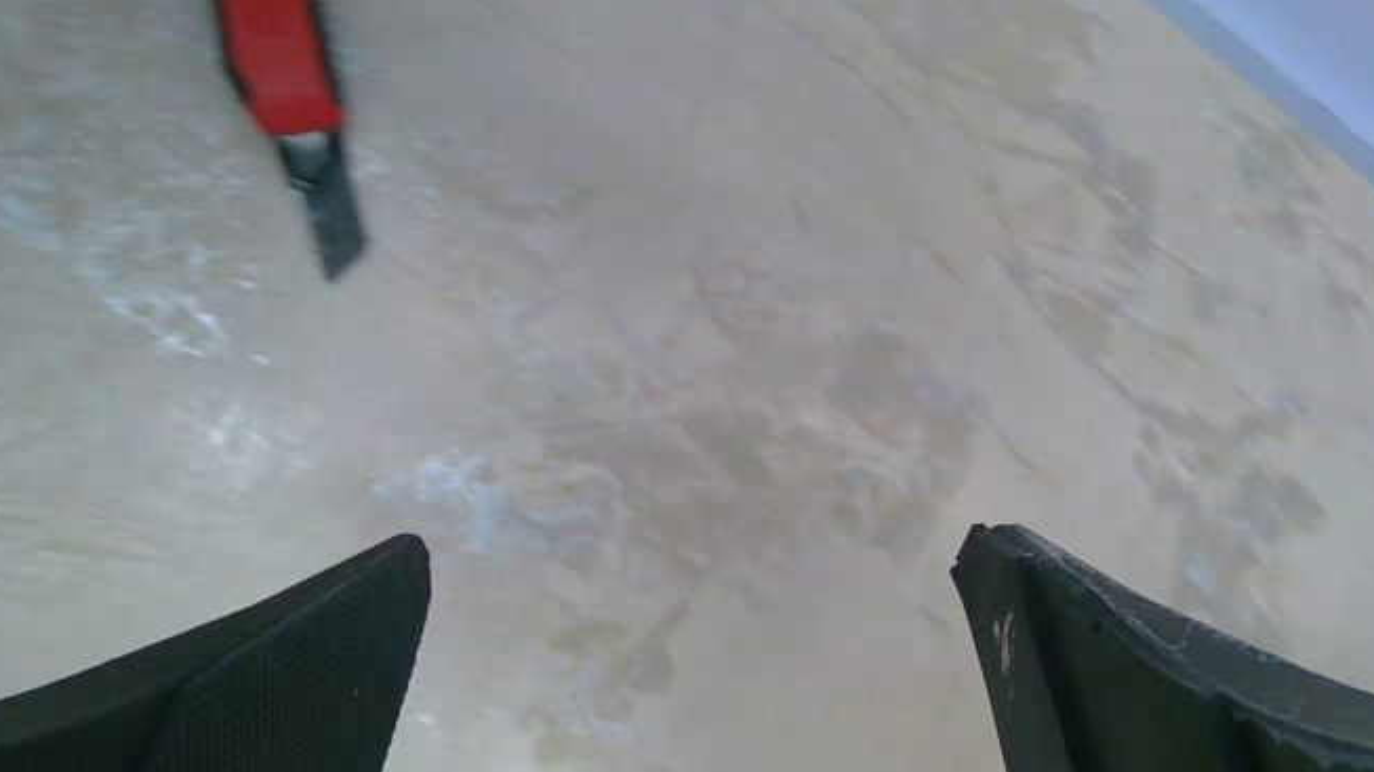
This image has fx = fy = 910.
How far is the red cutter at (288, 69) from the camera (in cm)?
27.2
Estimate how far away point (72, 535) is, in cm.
27.1
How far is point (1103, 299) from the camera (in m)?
0.415
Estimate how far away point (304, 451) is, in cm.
29.5
